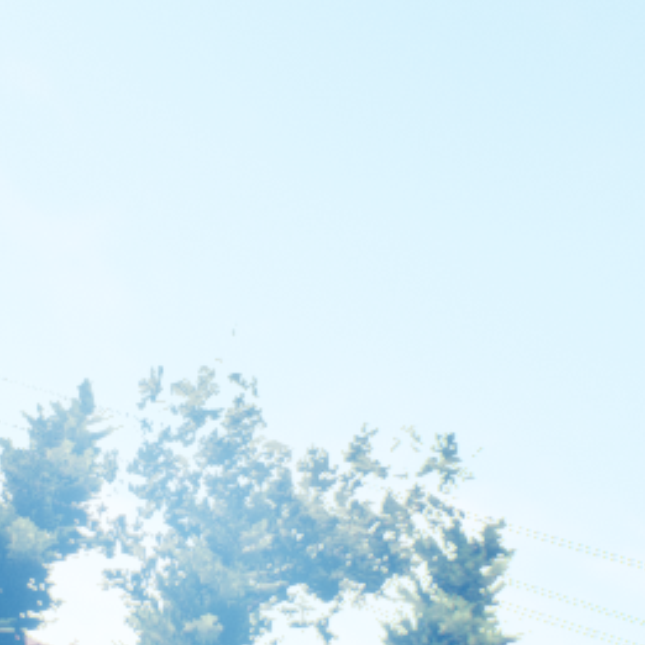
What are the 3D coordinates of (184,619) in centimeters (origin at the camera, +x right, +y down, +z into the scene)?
(-322, 703, 1745)

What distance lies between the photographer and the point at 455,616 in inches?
693

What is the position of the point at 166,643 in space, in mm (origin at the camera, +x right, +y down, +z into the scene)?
(-3551, 7473, 16985)

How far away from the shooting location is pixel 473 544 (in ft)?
65.1

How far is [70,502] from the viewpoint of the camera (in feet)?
65.6

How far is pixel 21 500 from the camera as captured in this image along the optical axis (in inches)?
772

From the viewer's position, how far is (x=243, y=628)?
59.3 ft

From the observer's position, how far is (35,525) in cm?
1930

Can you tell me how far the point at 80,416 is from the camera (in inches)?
827

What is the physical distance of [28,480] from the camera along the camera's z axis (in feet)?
63.6

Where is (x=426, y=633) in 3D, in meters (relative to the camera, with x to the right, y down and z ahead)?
(2.24, 7.18, 17.93)

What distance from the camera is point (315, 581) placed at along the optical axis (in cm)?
3854
